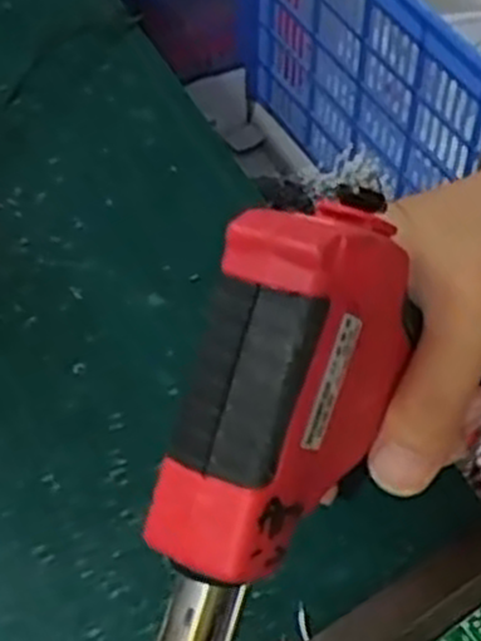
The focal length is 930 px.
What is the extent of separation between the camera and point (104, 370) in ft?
1.20

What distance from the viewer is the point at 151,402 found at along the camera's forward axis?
1.174 feet

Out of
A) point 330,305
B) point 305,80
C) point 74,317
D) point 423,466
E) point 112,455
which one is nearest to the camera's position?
point 330,305

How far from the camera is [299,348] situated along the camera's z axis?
7.84 inches

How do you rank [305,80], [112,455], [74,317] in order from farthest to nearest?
[305,80] > [74,317] > [112,455]

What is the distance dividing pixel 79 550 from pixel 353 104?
1017mm

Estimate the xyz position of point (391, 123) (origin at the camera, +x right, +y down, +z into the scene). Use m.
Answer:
(0.192, -0.245, 1.194)

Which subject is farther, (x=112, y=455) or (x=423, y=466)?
(x=112, y=455)

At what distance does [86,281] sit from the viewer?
0.39 meters

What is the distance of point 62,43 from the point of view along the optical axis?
0.48 metres

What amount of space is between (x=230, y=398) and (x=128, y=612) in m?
0.14

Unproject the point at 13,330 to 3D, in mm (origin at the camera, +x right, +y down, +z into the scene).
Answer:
(-89, 5, 381)

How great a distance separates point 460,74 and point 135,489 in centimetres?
79.6

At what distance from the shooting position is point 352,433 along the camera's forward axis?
0.23 meters

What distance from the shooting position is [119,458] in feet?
1.12

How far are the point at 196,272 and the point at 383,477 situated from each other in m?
0.18

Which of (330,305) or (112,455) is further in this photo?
(112,455)

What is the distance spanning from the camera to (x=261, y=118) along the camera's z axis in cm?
149.4

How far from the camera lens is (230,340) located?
20.4 cm

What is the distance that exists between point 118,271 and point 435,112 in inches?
31.10

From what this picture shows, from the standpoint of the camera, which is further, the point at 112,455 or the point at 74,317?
the point at 74,317

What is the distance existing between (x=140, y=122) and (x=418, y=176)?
78.1 cm

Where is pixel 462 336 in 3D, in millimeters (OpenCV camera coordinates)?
(58, 4, 240)
